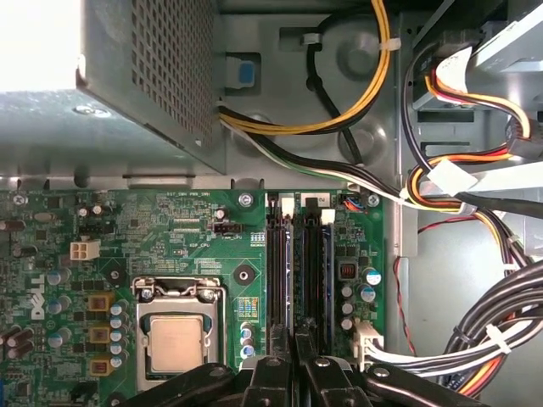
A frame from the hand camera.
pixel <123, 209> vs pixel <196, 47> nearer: pixel <196, 47>
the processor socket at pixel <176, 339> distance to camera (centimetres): 18.8
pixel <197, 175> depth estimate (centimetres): 19.6
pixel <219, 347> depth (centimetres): 19.1
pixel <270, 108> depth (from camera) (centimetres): 20.4
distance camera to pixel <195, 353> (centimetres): 18.8
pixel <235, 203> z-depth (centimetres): 19.4
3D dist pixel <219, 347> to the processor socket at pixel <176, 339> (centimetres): 2.5
